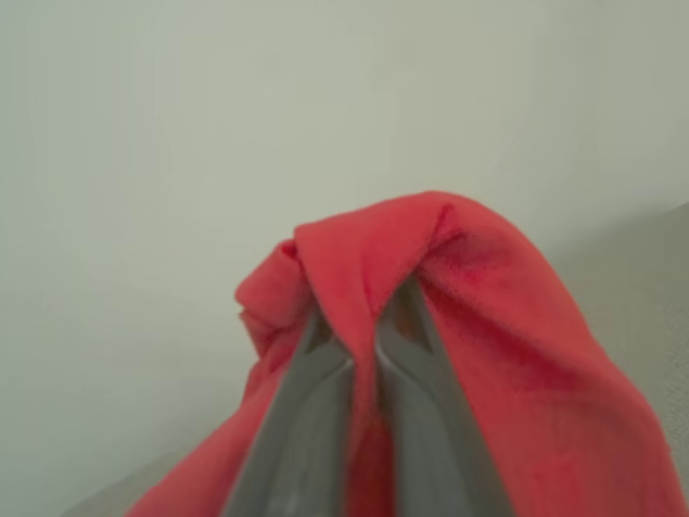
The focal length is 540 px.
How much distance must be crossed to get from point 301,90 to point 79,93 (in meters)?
0.177

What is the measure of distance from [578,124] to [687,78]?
231 millimetres

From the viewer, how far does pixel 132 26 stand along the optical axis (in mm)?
410

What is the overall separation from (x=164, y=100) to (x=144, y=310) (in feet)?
0.604

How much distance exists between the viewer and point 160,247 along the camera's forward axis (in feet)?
1.558

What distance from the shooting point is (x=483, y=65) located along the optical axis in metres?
0.554

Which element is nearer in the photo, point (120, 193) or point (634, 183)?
point (120, 193)

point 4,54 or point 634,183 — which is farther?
point 634,183

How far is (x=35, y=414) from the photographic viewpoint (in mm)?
474

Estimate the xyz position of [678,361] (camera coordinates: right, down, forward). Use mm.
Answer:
(241, 74, 356)

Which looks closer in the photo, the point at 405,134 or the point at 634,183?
the point at 405,134

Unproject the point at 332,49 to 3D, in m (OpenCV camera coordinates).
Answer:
(-0.010, -0.191, 0.480)

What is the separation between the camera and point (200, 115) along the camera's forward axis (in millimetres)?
452

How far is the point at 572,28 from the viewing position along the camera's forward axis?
590mm

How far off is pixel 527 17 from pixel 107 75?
0.425 meters

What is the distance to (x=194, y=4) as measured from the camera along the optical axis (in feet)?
1.384

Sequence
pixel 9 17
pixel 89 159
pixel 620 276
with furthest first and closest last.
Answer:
pixel 620 276
pixel 89 159
pixel 9 17

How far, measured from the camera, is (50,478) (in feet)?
1.641

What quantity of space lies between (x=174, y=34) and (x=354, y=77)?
0.161 metres

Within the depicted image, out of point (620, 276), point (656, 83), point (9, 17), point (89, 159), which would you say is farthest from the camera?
point (656, 83)

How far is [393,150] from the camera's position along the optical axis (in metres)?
0.542

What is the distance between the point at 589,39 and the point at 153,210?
0.529 meters

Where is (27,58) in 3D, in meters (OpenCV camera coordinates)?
(-0.225, -0.143, 0.389)
